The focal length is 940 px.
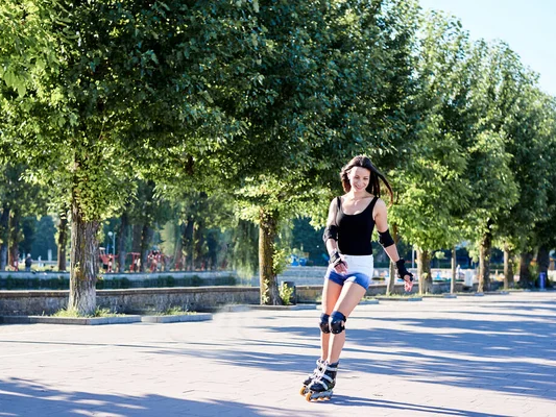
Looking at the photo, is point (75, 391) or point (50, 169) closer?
point (75, 391)

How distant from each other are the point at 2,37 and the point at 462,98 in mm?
28224

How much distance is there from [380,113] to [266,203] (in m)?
4.13

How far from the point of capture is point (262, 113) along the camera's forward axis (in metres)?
21.2

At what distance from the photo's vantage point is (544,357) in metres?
13.3

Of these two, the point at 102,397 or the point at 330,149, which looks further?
the point at 330,149

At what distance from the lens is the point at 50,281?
44.0 meters

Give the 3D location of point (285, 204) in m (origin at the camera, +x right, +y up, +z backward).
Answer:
(0.21, 0.10, -26.62)

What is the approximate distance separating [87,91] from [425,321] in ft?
31.0

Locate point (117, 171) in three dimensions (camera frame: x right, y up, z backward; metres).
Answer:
(-3.54, 0.82, -20.78)

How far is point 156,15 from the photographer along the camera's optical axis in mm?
17694

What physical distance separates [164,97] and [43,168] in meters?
3.56

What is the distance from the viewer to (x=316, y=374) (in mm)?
8435

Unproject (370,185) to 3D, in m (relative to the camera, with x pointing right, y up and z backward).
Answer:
(0.87, 0.22, -8.80)

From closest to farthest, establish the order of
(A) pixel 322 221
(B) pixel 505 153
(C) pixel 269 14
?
(C) pixel 269 14
(A) pixel 322 221
(B) pixel 505 153

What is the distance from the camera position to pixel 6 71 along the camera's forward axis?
38.8 feet

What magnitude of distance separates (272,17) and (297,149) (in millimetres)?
3015

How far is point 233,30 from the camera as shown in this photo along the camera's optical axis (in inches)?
716

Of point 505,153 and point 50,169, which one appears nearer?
point 50,169

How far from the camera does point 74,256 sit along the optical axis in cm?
1982

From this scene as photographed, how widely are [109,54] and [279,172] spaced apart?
19.0ft

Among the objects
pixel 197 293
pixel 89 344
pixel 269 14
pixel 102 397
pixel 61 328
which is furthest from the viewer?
pixel 197 293

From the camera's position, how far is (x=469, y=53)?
42.3 meters
